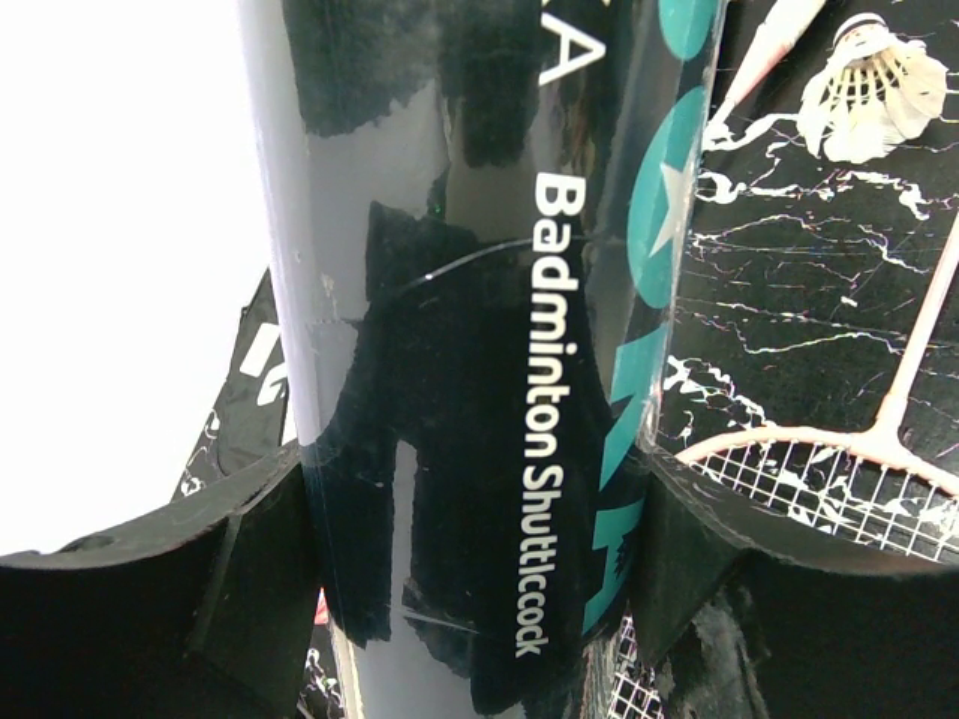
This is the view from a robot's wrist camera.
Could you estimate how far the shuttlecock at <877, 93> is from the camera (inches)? 12.6 in.
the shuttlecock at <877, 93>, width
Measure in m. 0.062 m.
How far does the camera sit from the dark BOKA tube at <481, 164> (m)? 0.069 m.
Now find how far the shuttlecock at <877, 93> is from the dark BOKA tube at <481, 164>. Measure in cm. 35.7 cm.
